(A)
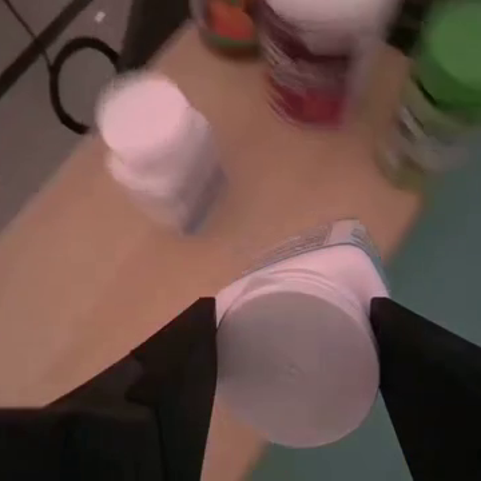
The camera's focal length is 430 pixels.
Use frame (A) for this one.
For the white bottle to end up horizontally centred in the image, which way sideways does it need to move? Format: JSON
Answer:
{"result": "right"}
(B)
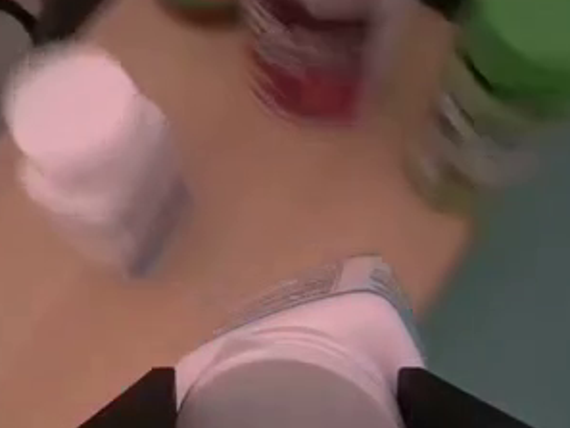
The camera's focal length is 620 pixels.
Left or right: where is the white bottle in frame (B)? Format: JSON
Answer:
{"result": "left"}
